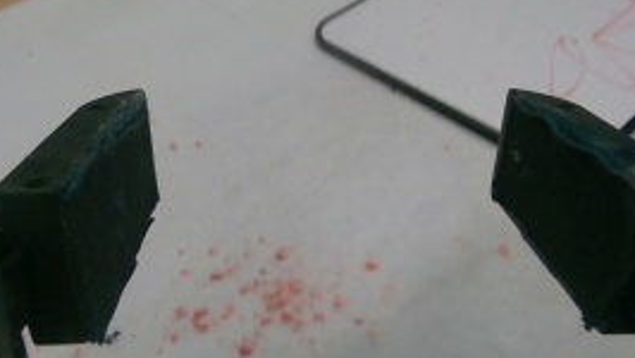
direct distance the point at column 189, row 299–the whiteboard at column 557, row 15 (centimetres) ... 20.9
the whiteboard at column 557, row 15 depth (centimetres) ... 24.6
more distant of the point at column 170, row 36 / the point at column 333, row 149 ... point at column 170, row 36
